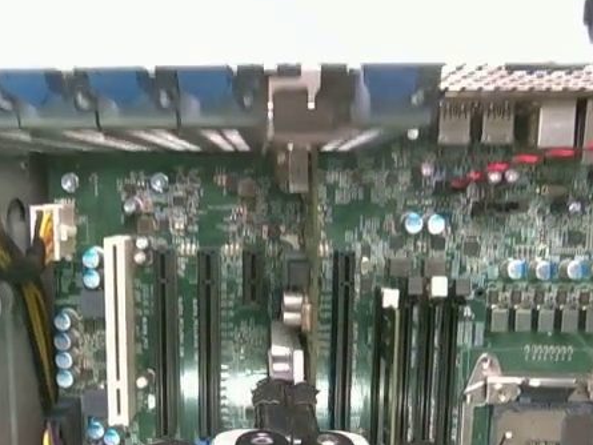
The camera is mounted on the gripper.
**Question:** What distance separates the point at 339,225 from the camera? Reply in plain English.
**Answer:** It's 24 cm away.

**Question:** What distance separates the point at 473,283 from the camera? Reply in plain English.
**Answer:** It's 24 cm away.

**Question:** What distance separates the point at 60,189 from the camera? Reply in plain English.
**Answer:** It's 23 cm away.

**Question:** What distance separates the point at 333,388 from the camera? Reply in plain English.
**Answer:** It's 24 cm away.

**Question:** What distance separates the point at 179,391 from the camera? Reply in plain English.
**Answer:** It's 24 cm away.

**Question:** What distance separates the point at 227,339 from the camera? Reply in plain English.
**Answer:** It's 24 cm away.

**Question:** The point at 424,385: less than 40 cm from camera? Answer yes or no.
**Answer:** yes

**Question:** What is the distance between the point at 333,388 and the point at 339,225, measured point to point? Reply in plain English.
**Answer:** Approximately 7 cm.

